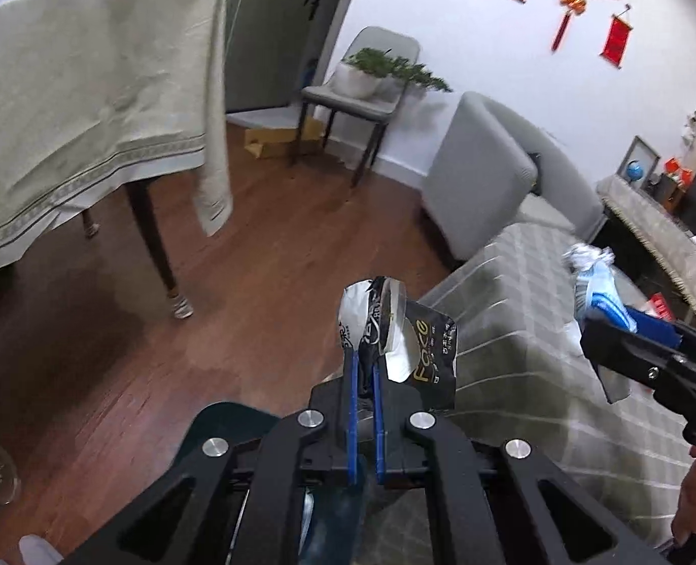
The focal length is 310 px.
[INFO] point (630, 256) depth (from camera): 120.9 centimeters
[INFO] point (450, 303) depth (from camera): 32.8 centimeters
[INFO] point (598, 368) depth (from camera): 10.6 centimeters
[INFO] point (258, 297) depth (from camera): 84.8 centimeters
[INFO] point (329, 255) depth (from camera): 107.3 centimeters
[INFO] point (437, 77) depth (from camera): 121.6 centimeters
